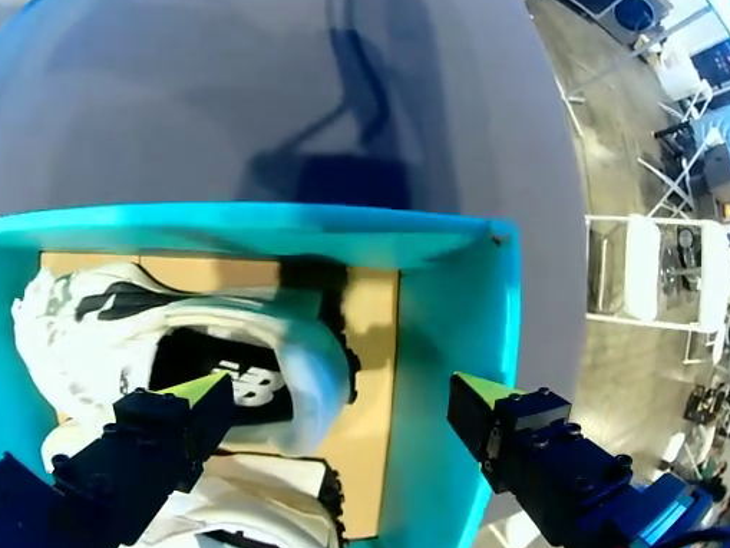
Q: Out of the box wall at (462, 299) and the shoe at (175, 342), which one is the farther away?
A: shoe
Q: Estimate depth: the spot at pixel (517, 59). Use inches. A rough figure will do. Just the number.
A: 11
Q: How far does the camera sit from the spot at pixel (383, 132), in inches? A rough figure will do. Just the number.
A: 9
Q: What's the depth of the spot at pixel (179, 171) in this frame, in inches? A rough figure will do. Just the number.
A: 8
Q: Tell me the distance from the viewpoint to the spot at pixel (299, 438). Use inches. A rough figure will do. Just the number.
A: 4
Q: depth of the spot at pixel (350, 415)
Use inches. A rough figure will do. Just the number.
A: 9
